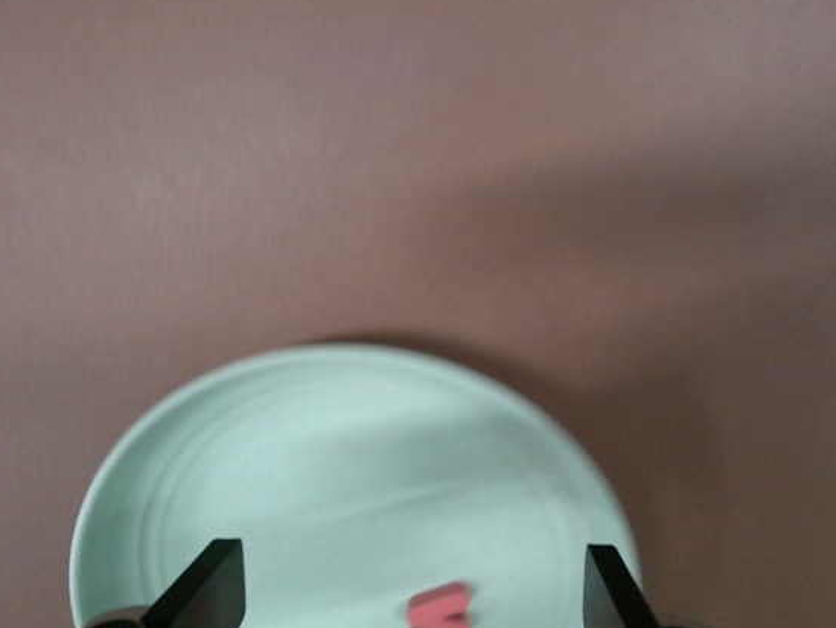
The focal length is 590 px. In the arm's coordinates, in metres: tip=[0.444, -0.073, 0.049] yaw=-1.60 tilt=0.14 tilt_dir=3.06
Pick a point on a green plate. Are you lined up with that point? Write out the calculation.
Green plate: pixel (378, 474)
Where the gripper would land: (425, 485)
Error right in the image: about -0.017 m
Error up in the image: about 0.005 m
Image right, in the arm's axes = (cos(yaw), sin(yaw)) = (cos(-1.60), sin(-1.60)) = (-0.029, -1.000)
Image up, in the arm's axes = (-sin(yaw), cos(yaw)) = (1.000, -0.029)
Move = error right * image right + error up * image up = -0.017 * (-0.029, -1.000) + 0.005 * (1.000, -0.029) = (0.005, 0.017) m
Goal = tip + move = (0.444, -0.073) + (0.005, 0.017) = (0.449, -0.056) m
Distance to move = sqrt(0.005^2 + 0.017^2) = 0.018 m
Lined up (within 0.02 m)? 0.018 < 0.02, so yes
